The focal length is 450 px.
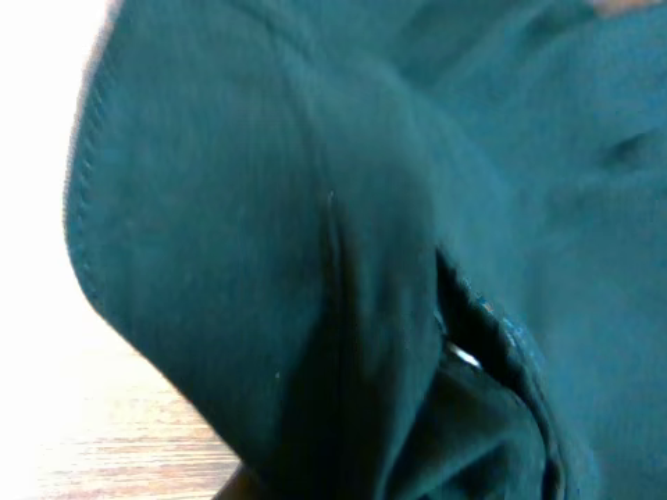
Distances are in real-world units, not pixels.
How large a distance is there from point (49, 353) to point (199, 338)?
0.203 feet

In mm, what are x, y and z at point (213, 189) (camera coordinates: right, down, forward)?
(-57, -29, 213)

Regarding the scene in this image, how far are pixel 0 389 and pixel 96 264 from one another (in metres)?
0.062

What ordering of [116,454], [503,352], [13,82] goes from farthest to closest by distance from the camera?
[503,352]
[116,454]
[13,82]

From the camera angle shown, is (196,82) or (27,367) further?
(196,82)

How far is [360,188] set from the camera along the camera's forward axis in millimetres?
236

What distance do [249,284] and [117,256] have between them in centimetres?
5.9

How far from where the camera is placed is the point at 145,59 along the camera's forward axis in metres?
0.202

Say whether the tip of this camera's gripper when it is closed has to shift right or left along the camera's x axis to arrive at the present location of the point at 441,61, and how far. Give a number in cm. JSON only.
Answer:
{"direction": "right", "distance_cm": 6.9}

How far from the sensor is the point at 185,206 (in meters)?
0.208

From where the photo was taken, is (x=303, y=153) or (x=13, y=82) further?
(x=303, y=153)

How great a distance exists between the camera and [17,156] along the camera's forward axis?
0.179 m

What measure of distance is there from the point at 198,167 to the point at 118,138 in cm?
3.6

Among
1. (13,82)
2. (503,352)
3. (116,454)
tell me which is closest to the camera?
(13,82)

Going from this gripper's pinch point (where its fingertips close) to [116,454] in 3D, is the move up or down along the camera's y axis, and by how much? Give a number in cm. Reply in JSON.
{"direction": "down", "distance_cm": 6.0}

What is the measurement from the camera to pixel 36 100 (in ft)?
0.595

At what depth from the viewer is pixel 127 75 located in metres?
0.198

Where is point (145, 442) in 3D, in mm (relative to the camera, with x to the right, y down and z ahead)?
(-89, 91, 210)

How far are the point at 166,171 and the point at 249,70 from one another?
65 millimetres

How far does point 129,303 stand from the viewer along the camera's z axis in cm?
20.0

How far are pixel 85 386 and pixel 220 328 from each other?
0.207ft

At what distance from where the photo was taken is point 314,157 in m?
0.230

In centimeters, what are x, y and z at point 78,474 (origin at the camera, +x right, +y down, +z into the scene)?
(-11.3, 10.0, 19.7)

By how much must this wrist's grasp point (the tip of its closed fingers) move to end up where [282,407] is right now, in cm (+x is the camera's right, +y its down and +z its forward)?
(-2.1, 3.8, 11.1)

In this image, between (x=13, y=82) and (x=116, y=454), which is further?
(x=116, y=454)

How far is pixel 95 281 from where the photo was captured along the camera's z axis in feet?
0.637

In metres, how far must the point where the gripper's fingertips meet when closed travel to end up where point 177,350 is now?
0.131
